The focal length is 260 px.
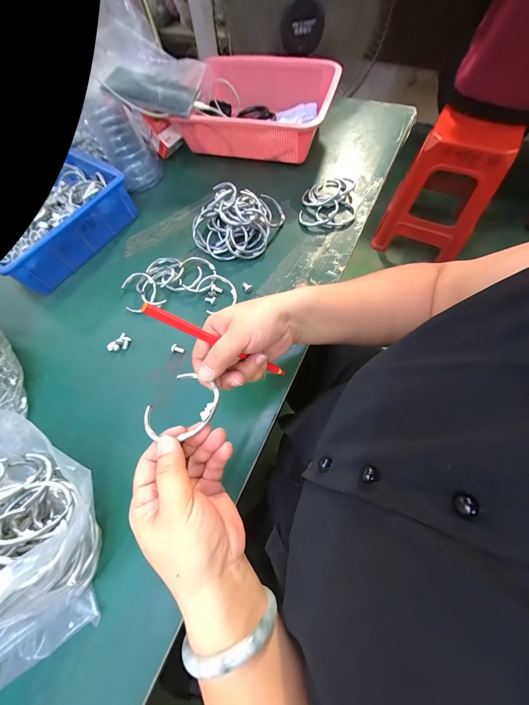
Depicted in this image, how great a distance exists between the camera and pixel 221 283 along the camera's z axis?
0.405 m

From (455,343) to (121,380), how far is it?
1.257 ft

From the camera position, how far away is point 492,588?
11.0 centimetres

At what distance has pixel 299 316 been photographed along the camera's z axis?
25.5 centimetres

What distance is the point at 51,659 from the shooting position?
0.245 metres

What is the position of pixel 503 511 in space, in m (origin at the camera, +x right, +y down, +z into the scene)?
(0.109, 0.073, 0.119)

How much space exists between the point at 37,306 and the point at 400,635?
0.566m

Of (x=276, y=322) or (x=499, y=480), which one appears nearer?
(x=499, y=480)

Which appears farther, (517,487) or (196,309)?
(196,309)

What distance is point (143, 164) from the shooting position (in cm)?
50.4

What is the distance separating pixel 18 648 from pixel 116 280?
431 mm

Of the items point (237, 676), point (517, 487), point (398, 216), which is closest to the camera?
point (517, 487)

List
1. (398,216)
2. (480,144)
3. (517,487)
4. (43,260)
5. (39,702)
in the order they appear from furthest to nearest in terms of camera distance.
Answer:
(398,216) > (480,144) > (43,260) > (39,702) > (517,487)

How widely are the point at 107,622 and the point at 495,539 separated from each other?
13.68 inches

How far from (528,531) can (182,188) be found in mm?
626

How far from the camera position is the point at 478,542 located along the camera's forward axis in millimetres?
120

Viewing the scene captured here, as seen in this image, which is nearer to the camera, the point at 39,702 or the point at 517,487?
the point at 517,487

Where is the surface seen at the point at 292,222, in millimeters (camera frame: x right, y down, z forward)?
(48, -225, 451)

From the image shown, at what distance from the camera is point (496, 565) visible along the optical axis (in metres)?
0.113

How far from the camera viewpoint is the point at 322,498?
188mm

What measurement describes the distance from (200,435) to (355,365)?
1.079ft

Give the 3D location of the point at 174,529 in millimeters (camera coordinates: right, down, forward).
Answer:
(-58, 114, 169)

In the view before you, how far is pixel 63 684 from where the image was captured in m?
0.240
